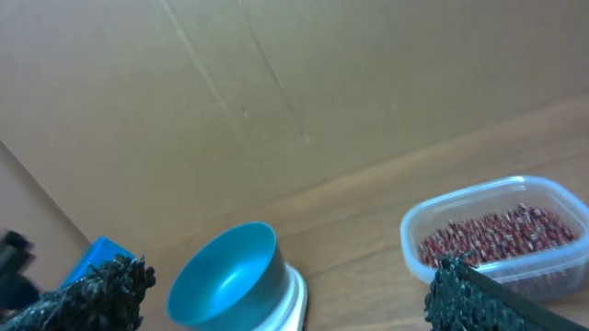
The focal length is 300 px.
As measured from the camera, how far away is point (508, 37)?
50.0 cm

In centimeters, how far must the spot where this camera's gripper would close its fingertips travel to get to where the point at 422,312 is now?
29.5

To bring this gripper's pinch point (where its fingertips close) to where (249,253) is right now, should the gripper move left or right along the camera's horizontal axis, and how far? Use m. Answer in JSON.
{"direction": "left", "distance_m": 0.066}

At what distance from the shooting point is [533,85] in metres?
0.52

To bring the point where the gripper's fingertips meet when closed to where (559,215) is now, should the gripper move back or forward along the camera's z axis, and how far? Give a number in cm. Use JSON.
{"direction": "forward", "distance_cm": 18.9}

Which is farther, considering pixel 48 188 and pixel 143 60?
pixel 48 188

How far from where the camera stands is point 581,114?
1.512ft

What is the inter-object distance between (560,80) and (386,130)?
0.30 meters

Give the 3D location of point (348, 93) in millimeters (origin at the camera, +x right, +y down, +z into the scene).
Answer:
(112, -140, 591)

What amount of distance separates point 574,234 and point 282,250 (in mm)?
397

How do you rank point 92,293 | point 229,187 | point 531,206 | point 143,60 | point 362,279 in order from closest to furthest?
point 92,293 < point 531,206 < point 362,279 < point 143,60 < point 229,187

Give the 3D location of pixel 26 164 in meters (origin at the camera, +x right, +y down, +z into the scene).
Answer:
(-0.753, 0.001, 0.839)

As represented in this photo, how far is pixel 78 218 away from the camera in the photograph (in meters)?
0.90

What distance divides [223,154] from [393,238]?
433 millimetres

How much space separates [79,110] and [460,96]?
2.795ft

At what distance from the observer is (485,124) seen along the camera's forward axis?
0.57 m

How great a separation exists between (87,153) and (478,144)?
35.53 inches

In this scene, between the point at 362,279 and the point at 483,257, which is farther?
the point at 362,279

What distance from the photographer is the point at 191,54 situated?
61.5 centimetres

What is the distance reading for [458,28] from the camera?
0.51 meters

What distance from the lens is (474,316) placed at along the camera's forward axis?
0.08 meters

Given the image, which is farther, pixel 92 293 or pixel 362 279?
pixel 362 279

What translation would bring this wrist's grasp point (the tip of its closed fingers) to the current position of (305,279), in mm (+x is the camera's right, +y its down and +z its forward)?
(20, 140, 356)

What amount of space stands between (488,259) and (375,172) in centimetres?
34.7

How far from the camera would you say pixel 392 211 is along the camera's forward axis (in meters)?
0.49

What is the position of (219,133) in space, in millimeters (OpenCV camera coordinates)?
(-165, -69, 683)

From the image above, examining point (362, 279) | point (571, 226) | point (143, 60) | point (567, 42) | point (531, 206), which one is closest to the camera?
point (571, 226)
